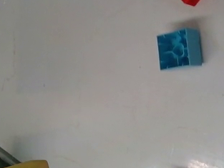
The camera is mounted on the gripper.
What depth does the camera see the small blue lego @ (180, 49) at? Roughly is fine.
10 inches
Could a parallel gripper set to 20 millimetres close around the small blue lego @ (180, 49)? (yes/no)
no
